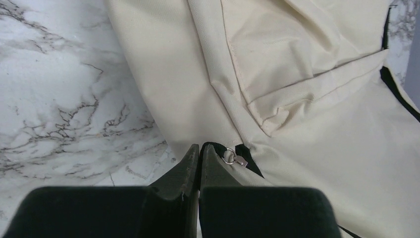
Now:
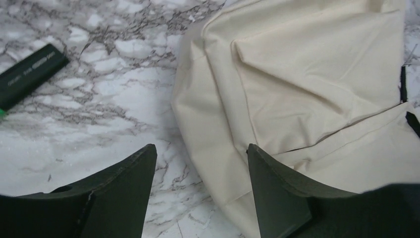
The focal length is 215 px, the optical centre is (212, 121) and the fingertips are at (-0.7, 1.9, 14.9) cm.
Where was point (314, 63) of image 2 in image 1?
out of view
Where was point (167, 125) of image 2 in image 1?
[99, 45]
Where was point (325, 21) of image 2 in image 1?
out of view
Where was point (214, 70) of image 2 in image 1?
out of view
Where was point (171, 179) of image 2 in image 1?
[103, 122]
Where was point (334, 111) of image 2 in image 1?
[322, 46]
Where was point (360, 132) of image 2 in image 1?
[348, 75]
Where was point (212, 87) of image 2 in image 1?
out of view
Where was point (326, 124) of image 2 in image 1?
[316, 59]
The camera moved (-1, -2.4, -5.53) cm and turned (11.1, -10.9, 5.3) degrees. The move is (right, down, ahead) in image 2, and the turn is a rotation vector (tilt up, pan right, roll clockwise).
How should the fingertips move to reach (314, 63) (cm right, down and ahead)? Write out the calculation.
Match in image 1: out of view, so can't triangulate
Depth ≈ 24.2 cm
Right of the camera ≈ 11.7 cm
Down from the camera ≈ -6.6 cm
From the fingertips = (right, down, depth) - fingertips = (11.7, -6.6, 24.2) - (-0.7, 1.9, 14.9) = (12.4, -8.5, 9.3) cm
Is that point where the fingertips would close? no
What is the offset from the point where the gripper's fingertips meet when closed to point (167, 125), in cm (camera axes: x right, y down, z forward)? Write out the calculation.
Match in image 1: (99, 45)
Lens distortion: small
Without the rotation = (99, 45) rotated by (-11.1, 10.9, -5.3) degrees = (147, 101)
Disparity in y = 101 - 125 = -24 px
Pixels from centre = 101 - 121 = -20 px
Depth = (focal length × move down - pixels from centre × move ahead) / disparity = (215 × (-2.4) - (-20) × (-5.53)) / (-24) = (-516 - 110.6) / (-24) = -626.6 / (-24) = 26.1 cm
Right of the camera = (x - centre x) × depth / focal length = (167 - 212) × 26.1 / 215 = -5.5 cm
Down from the camera = (y - centre y) × depth / focal length = (125 - 121) × 26.1 / 215 = 0.5 cm
From the fingertips = (right, down, depth) - fingertips = (-5.5, 0.5, 26.1) - (-0.7, 1.9, 14.9) = (-4.8, -1.4, 11.2) cm
Is that point where the fingertips would close? no
